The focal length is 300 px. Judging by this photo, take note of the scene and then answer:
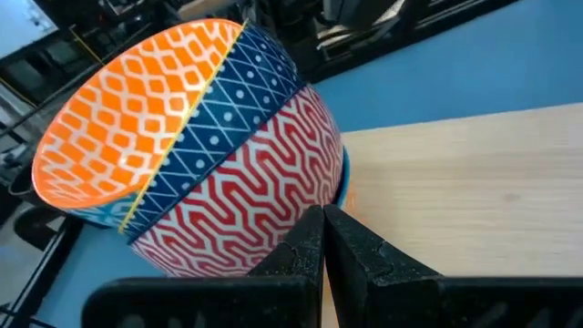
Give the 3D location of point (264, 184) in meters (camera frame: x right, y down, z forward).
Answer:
(-0.011, 0.007, 0.110)

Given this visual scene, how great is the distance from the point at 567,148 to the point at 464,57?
0.674ft

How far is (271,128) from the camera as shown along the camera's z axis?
0.110 metres

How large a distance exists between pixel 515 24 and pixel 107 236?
567mm

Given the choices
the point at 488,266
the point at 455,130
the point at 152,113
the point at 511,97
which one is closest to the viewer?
the point at 488,266

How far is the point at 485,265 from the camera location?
14.9cm

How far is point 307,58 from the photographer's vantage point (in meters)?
0.423

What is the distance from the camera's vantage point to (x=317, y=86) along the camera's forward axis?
1.424ft

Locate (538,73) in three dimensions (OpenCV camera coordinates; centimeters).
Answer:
(23.4, -8.9, 27.9)

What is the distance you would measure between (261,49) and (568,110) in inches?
8.46

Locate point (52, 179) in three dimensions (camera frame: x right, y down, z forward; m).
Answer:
(-0.112, 0.006, 0.135)

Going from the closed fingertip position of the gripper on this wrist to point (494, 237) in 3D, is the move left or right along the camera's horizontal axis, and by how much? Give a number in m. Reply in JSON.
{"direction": "right", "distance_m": 0.097}

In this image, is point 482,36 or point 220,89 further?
point 482,36

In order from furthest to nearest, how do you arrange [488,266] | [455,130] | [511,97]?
1. [511,97]
2. [455,130]
3. [488,266]

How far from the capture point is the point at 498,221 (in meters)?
0.161

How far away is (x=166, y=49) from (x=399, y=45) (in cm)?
34.3

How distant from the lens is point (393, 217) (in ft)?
0.623

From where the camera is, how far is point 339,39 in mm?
422

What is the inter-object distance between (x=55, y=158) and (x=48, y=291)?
296 millimetres

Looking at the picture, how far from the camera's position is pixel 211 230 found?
10.7cm

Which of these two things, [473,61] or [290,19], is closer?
[473,61]

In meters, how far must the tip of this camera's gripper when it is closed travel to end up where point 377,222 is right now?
0.096

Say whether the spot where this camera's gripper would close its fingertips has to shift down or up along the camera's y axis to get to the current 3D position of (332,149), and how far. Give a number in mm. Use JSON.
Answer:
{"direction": "up", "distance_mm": 27}

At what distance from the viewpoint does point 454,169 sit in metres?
0.198

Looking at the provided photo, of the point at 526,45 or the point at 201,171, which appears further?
the point at 526,45

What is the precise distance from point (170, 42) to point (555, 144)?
0.245m

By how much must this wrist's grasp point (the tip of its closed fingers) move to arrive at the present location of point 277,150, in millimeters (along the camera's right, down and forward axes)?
(-16, -25, 2)
